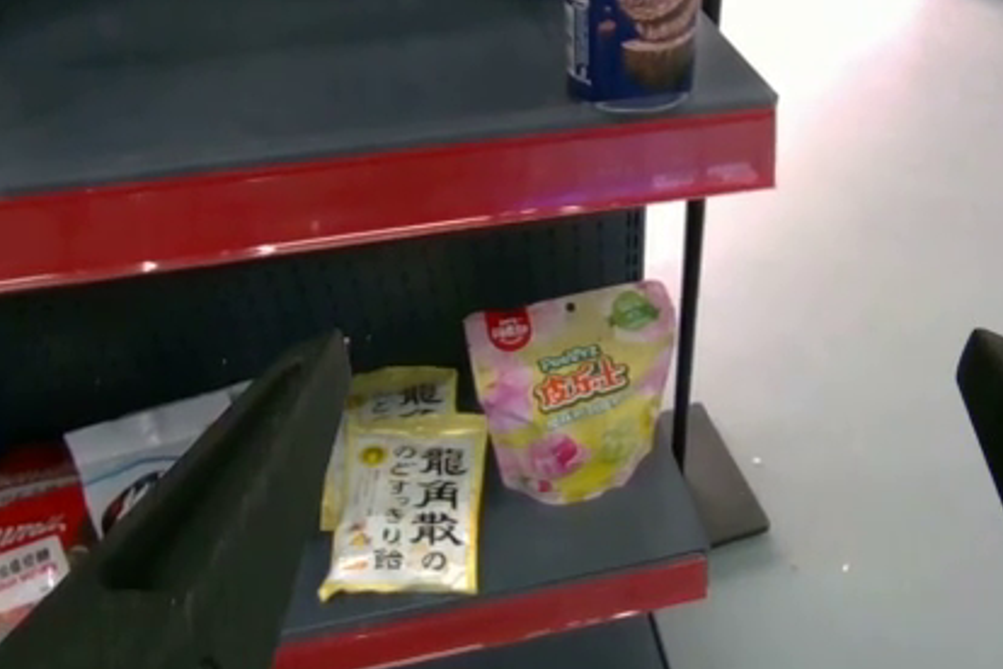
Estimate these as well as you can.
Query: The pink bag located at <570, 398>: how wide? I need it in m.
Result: 0.160
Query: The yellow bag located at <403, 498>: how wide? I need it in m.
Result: 0.119
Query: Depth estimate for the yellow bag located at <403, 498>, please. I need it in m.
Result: 0.719
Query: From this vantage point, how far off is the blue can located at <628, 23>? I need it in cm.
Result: 36.7
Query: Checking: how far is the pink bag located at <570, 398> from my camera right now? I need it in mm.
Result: 677
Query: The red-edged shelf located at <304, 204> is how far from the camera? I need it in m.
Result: 0.373
